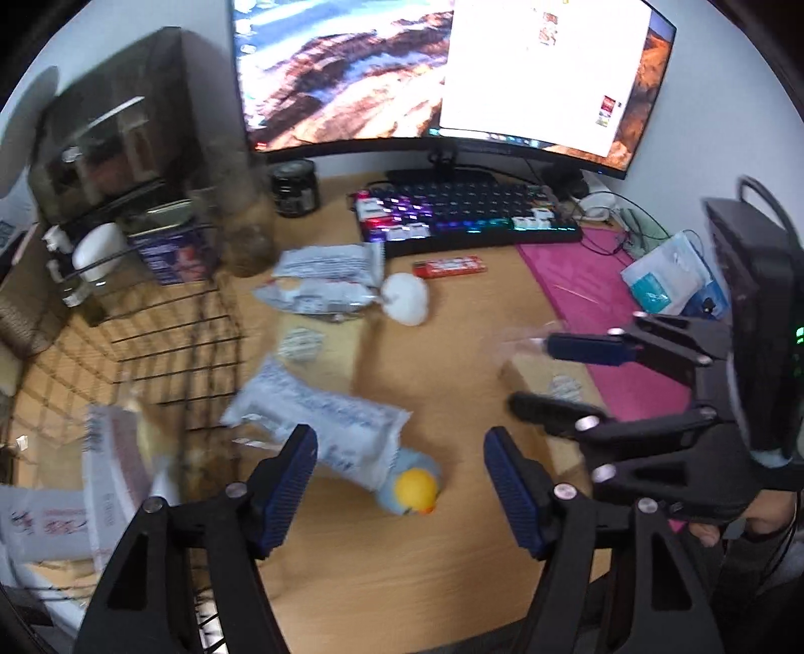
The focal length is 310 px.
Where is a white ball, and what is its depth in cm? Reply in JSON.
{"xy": [403, 292], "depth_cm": 25.9}
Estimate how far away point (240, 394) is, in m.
0.186
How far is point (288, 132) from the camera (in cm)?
25.2
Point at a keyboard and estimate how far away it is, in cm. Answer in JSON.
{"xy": [417, 219], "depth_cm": 33.9}
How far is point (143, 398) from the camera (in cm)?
22.1
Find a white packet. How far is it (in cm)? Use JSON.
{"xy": [358, 432], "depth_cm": 18.5}
